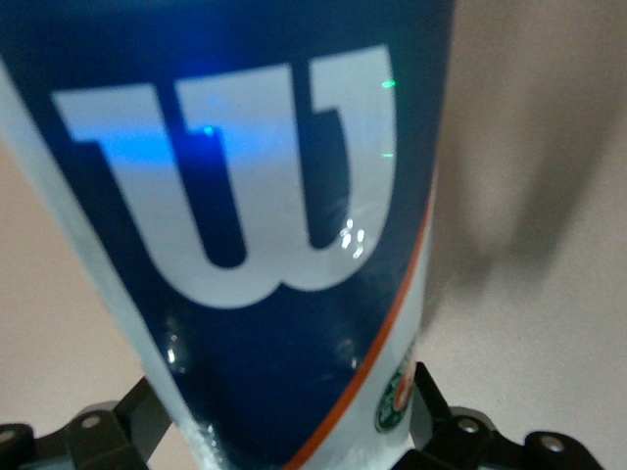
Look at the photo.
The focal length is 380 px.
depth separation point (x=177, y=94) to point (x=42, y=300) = 3.8 in.
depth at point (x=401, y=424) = 5.2 in.
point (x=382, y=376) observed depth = 4.6 in.
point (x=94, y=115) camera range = 3.3 in.
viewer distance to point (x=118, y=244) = 3.8 in.
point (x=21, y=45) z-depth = 3.2 in.
